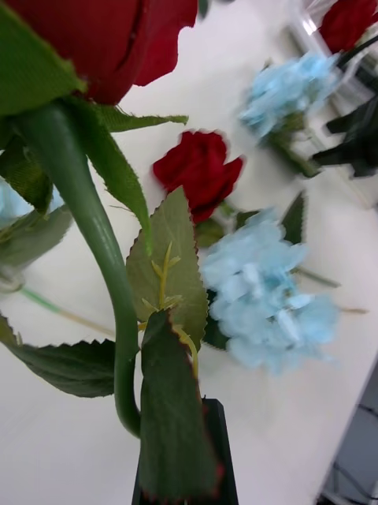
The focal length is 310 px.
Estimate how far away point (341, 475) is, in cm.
142.1
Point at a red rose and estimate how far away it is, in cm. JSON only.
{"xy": [201, 167], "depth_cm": 29.3}
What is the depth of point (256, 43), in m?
0.475
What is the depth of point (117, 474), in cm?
26.8
